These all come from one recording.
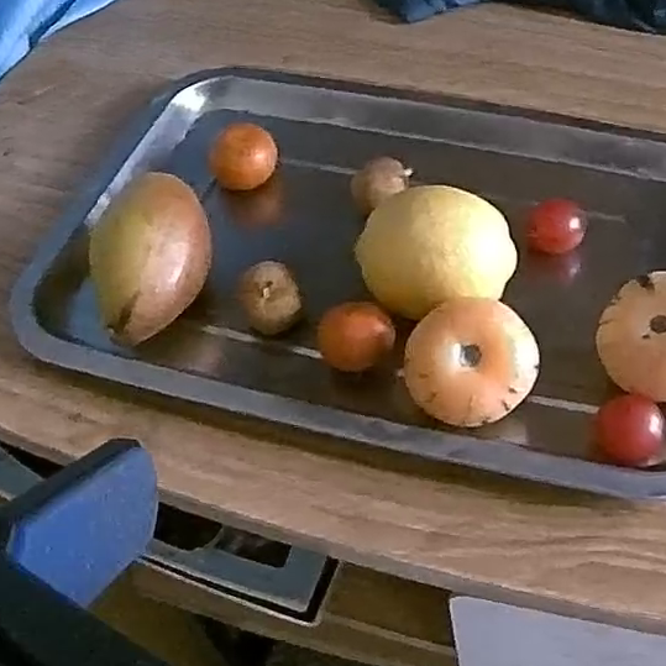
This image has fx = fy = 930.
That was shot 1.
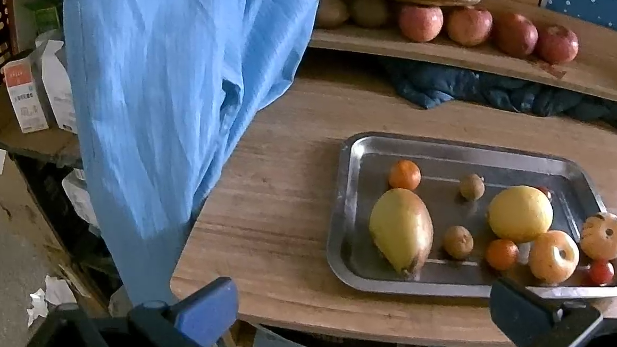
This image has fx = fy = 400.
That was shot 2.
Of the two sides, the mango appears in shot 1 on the left.
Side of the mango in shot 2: right.
